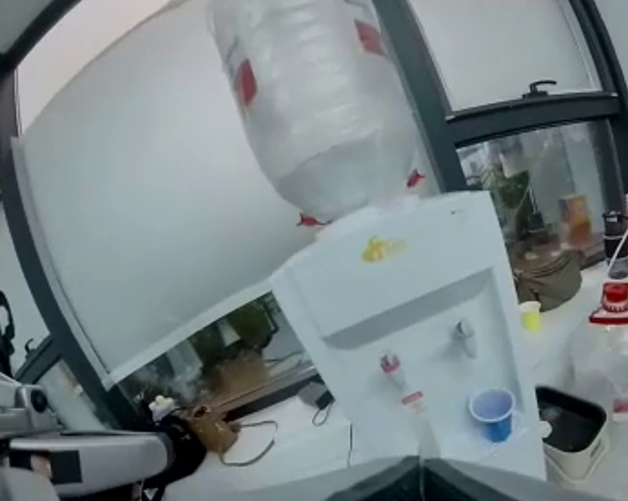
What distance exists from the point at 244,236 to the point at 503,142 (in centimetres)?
105.1

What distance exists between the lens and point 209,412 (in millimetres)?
888

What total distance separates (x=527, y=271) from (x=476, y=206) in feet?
2.132

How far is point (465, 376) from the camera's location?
350mm

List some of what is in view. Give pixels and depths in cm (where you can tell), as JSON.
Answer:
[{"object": "cup", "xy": [492, 414], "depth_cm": 30.9}, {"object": "large water bottle", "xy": [311, 57]}, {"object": "dark bin", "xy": [572, 422], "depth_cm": 42.3}, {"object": "spare water jug", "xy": [616, 360]}]

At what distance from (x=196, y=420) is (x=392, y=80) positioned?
3.572 ft

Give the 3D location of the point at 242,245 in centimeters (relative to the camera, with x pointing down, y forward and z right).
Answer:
(-1.9, 103.7, -25.3)

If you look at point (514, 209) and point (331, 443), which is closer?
point (331, 443)

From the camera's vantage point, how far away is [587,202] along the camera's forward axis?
3.042 ft

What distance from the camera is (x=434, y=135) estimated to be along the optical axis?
0.839m

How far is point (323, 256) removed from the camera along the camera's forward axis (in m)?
0.336

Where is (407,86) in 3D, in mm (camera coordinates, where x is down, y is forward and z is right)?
(-547, 842, 260)

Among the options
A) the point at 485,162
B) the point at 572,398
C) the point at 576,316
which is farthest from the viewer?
the point at 485,162

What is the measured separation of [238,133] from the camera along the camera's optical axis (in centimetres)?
100.0

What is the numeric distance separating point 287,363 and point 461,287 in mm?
1036

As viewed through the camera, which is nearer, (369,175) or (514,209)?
(369,175)

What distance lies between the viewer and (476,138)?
859 mm

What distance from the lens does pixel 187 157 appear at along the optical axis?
3.369 ft
